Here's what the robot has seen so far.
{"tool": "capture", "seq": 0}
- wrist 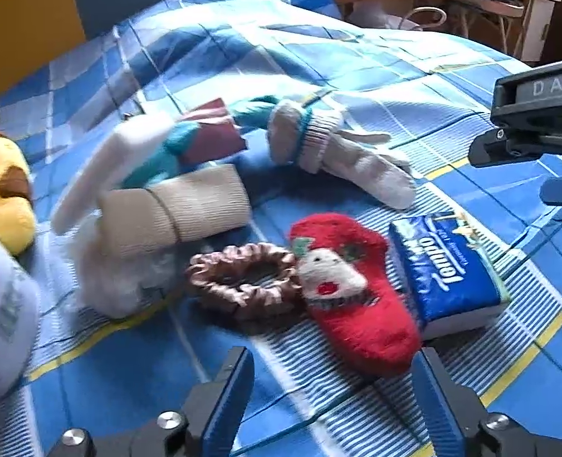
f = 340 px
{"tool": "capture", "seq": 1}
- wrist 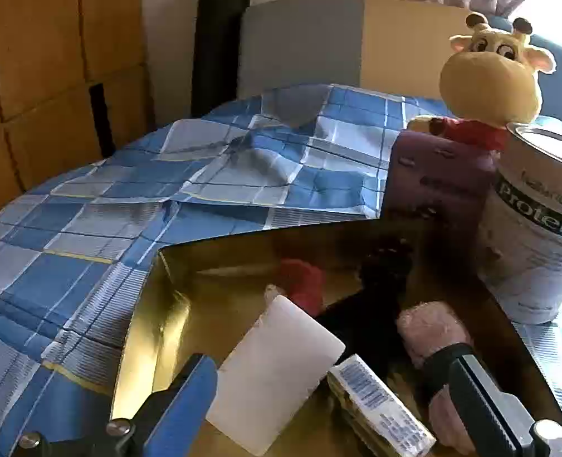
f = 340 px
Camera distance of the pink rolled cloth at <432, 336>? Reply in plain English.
It's 215 mm away.
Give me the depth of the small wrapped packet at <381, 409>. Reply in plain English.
Close to 161 mm.
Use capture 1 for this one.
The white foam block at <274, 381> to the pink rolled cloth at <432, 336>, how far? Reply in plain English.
Approximately 115 mm.
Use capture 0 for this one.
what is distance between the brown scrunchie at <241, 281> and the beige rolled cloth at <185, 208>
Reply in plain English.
They're about 57 mm apart.
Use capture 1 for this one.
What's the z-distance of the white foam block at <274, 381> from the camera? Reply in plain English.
That's 198 mm.
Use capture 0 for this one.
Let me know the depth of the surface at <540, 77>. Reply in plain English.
84 mm, roughly.
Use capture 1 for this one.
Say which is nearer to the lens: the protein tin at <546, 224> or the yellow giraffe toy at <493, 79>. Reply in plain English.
The protein tin is the nearer one.
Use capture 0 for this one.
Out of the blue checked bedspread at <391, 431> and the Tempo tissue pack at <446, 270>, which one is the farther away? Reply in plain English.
It would be the Tempo tissue pack.
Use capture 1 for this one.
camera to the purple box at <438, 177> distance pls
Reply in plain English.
304 mm.
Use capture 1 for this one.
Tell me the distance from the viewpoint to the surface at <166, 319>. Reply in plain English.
303 mm.
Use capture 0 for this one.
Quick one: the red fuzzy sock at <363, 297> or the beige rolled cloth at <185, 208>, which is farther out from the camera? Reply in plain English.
The beige rolled cloth is deeper.
